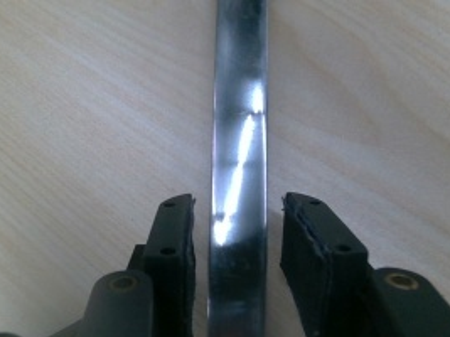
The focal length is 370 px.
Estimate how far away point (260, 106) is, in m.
0.100
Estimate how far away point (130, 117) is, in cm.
12.8
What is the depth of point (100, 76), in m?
0.131
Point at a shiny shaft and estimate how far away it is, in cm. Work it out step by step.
Position in the image: (238, 223)
Opposite edges: (212, 201), (264, 202)
Apparent size = √((264 - 212)² + (202 - 201)²) = 52 px
Actual size ≈ 1.3 cm
Distance = focal length × actual size / apparent size = 370 × 1.3 / 52 = 9.2 cm
